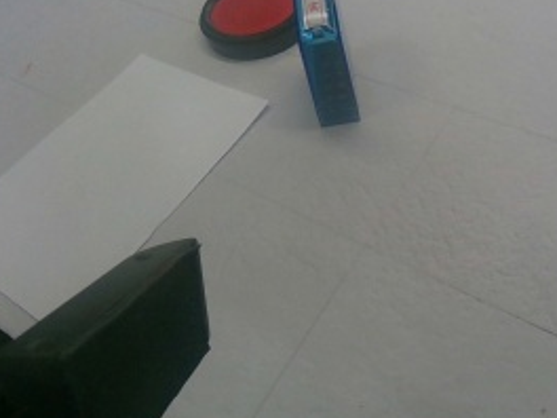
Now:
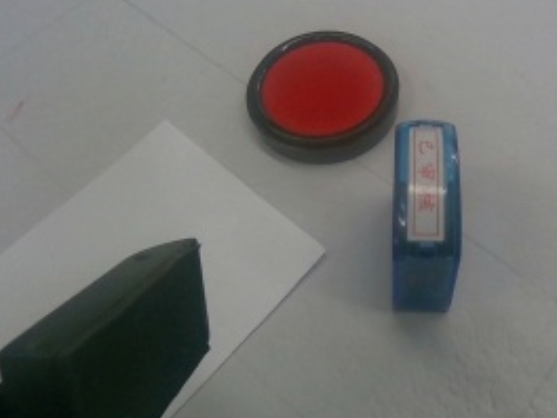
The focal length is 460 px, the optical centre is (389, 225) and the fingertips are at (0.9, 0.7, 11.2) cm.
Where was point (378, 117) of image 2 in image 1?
[294, 17]
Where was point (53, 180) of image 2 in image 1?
[62, 104]
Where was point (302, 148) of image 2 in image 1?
[243, 44]
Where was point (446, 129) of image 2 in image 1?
out of view
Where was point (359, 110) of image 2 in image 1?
[280, 15]
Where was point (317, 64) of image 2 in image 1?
out of view
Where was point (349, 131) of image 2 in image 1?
[275, 28]
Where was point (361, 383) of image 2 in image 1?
[303, 170]
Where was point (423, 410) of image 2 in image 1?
[348, 177]
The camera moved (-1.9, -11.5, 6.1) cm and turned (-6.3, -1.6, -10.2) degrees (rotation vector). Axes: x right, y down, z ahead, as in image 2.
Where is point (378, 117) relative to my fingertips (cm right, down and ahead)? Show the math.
Match in image 1: (294, 17)
Lens distortion: small
Corrected for the turn = (294, 17) rotated by (6.3, 1.6, 10.2) degrees = (347, -60)
Parallax in y = -60 - 117 = -177 px
Pixels from centre = -60 - 225 = -285 px
Depth = (focal length · move down - pixels from centre · move ahead) / parallax = (460 · (-11.5) - (-285) · 6.1) / (-177) = (-5290 - (-1738.5)) / (-177) = -3551.5 / (-177) = 20.1 cm
Right of the camera = (x - centre x) · depth / focal length = (378 - 389) · 20.1 / 460 = -0.5 cm
Down from the camera = (y - centre y) · depth / focal length = (117 - 225) · 20.1 / 460 = -4.7 cm
Offset = (right, down, depth) - fingertips = (-0.5, -4.7, 20.1) - (0.9, 0.7, 11.2) = (-1.4, -5.4, 8.9) cm
Between the fingers? no
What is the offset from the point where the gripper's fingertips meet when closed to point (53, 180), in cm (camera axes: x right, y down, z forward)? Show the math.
Match in image 1: (62, 104)
Lens distortion: small
Corrected for the turn = (62, 104) rotated by (6.3, 1.6, 10.2) degrees = (99, -6)
Parallax in y = -6 - 180 = -186 px
Pixels from centre = -6 - 225 = -231 px
Depth = (focal length · move down - pixels from centre · move ahead) / parallax = (460 · (-11.5) - (-231) · 6.1) / (-186) = (-5290 - (-1409.1)) / (-186) = -3880.9 / (-186) = 20.9 cm
Right of the camera = (x - centre x) · depth / focal length = (53 - 389) · 20.9 / 460 = -15.3 cm
Down from the camera = (y - centre y) · depth / focal length = (180 - 225) · 20.9 / 460 = -2.0 cm
Offset = (right, down, depth) - fingertips = (-15.3, -2.0, 20.9) - (0.9, 0.7, 11.2) = (-16.2, -2.7, 9.7) cm
Between the fingers? no
